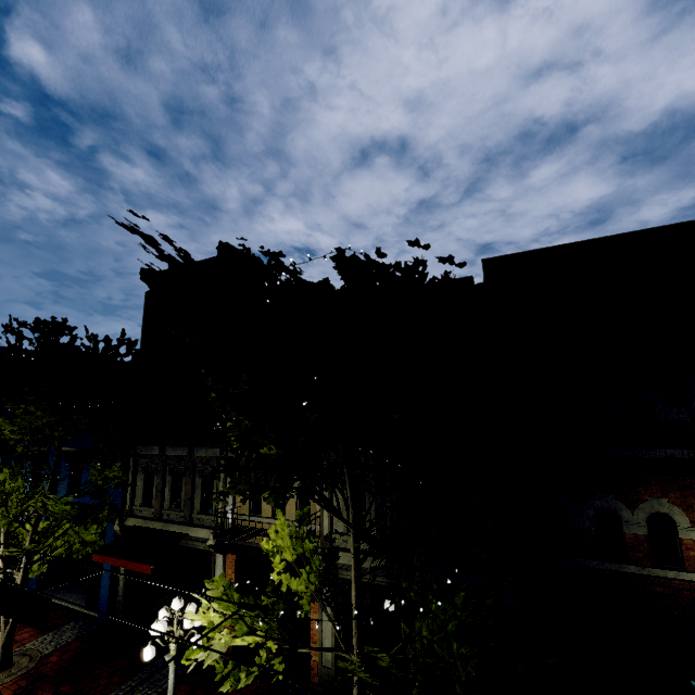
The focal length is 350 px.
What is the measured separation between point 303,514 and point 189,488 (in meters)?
7.06

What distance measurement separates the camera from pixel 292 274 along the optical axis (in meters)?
8.21

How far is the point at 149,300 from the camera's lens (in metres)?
16.0

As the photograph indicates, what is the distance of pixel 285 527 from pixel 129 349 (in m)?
11.3

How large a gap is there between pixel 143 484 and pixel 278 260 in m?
12.1

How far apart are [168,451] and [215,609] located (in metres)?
9.85

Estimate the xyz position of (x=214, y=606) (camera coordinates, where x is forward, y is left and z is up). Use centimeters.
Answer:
(589, 226, -439)

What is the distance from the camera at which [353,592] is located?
21.9 feet

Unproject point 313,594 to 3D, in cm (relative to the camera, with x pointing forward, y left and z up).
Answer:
(755, 74, -537)

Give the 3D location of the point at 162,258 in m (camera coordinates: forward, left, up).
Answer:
(3.99, 2.13, 1.02)

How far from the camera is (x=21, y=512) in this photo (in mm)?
10352

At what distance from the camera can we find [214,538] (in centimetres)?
1101

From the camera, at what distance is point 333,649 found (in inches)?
256

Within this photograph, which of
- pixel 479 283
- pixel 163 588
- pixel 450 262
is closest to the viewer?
pixel 450 262

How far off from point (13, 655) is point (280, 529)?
11841mm

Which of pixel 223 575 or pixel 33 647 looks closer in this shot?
pixel 223 575

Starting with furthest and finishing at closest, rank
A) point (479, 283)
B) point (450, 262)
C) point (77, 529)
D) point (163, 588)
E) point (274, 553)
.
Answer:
point (163, 588), point (77, 529), point (479, 283), point (274, 553), point (450, 262)

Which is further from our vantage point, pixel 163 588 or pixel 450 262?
pixel 163 588

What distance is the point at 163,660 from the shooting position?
36.7 ft

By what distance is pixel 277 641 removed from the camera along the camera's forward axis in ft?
19.3

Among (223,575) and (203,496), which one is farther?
(203,496)

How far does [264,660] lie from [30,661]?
455 inches

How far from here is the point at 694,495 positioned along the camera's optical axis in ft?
24.7
